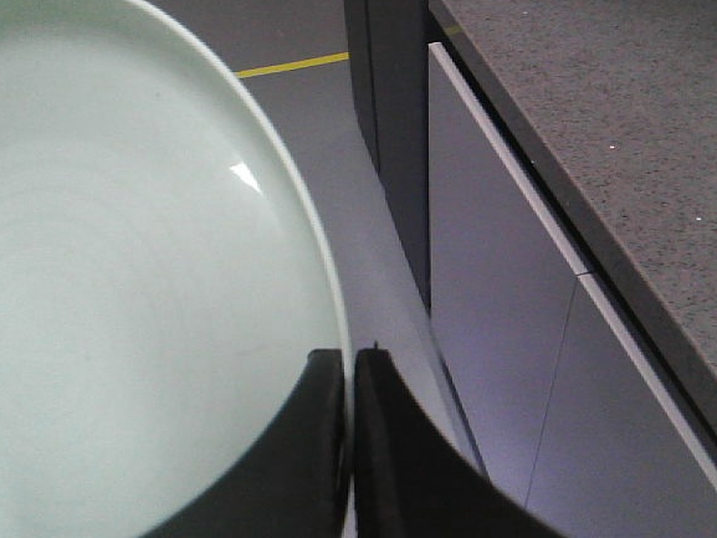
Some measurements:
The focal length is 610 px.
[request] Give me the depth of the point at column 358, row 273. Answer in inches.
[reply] The depth is 61.3 inches.
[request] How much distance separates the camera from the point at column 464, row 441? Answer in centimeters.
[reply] Somewhere near 122.9 centimeters.
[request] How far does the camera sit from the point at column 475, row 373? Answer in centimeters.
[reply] 99.4 centimeters or so.
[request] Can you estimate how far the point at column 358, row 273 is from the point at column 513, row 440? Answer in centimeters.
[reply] I get 76.5 centimeters.
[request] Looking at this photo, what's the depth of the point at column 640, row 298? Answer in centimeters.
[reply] It's about 44.2 centimeters away.
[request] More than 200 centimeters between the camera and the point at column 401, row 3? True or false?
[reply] False
